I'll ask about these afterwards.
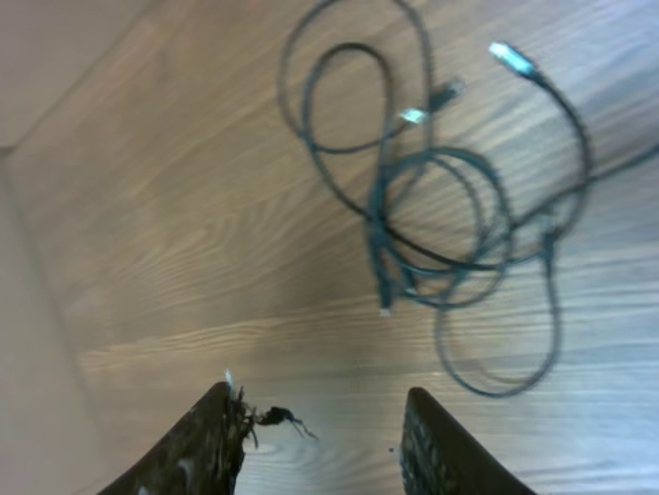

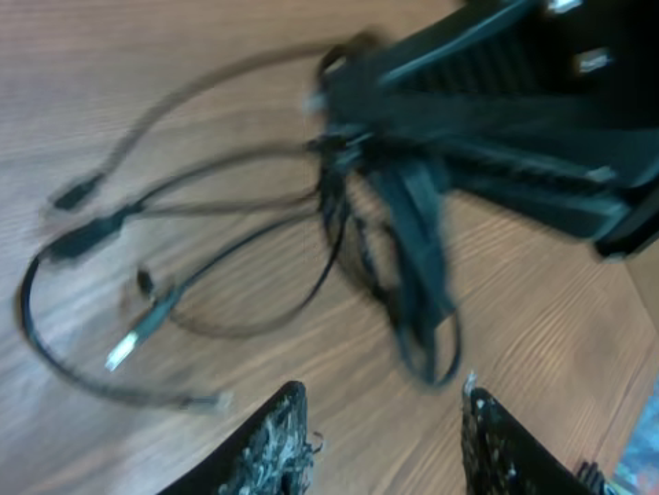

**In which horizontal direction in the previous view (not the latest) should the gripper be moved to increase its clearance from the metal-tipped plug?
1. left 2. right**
1

